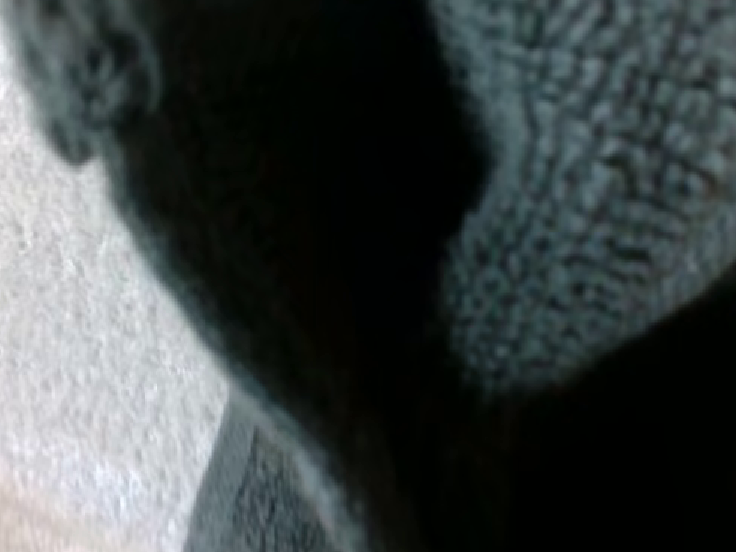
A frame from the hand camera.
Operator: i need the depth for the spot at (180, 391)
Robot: About 8 in.
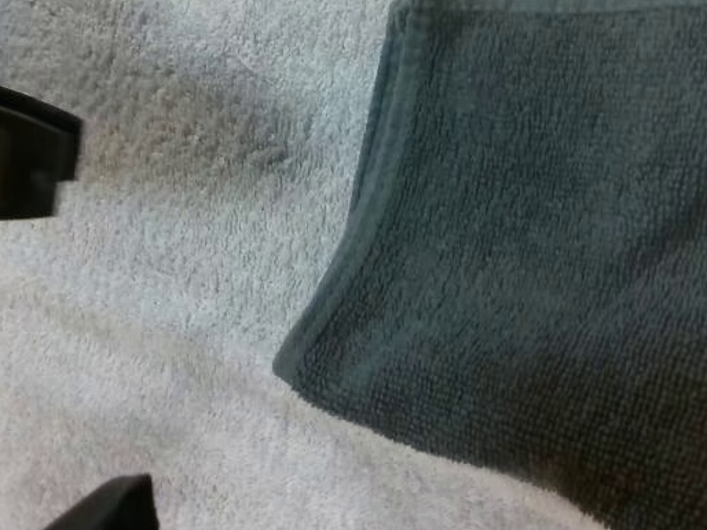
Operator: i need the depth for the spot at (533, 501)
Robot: About 10 in.
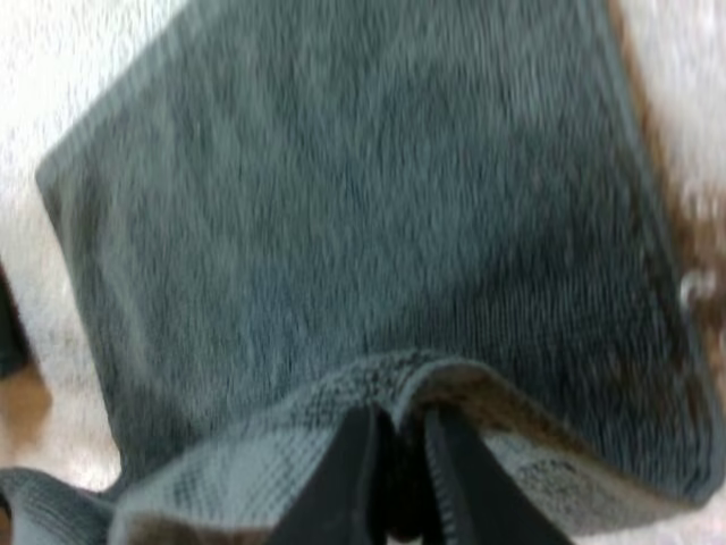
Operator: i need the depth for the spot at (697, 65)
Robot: About 5 in.
